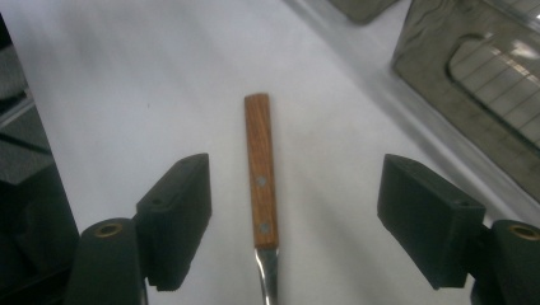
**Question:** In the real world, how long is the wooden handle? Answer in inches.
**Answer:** I'd say 4 inches.

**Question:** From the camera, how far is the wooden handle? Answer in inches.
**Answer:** I'd say 7 inches.

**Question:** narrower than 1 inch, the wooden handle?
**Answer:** Yes.

